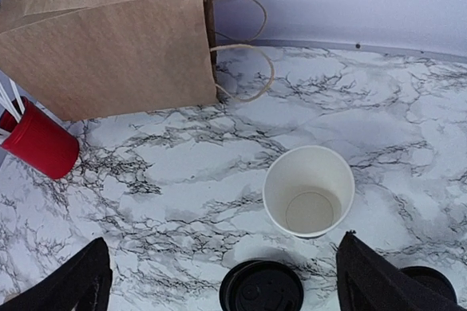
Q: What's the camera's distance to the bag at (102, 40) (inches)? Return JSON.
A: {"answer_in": 12.4}
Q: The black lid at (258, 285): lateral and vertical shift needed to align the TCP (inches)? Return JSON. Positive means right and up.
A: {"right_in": 1.6, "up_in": -7.6}
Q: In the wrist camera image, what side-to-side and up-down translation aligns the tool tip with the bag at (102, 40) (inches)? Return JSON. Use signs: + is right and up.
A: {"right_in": -5.8, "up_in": 1.5}
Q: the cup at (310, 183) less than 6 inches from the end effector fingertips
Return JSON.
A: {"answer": false}
